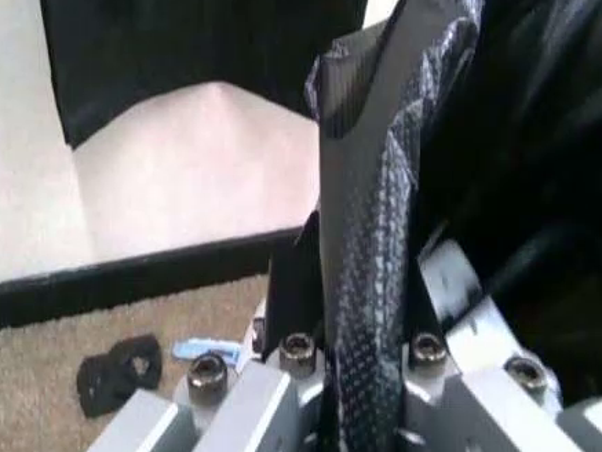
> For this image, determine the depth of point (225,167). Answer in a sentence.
The distance between the lens and point (225,167) is 51 cm.
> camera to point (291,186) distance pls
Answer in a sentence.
The range from the camera to point (291,186) is 57 cm.
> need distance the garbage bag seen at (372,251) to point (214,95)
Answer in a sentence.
Going straight from the garbage bag seen at (372,251) to point (214,95) covers 40 cm.
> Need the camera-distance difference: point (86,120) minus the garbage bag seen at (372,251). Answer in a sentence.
How much farther point (86,120) is than the garbage bag seen at (372,251) from the camera: 26 cm.
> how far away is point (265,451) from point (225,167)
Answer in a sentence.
Between point (225,167) and point (265,451), the distance is 45 cm.
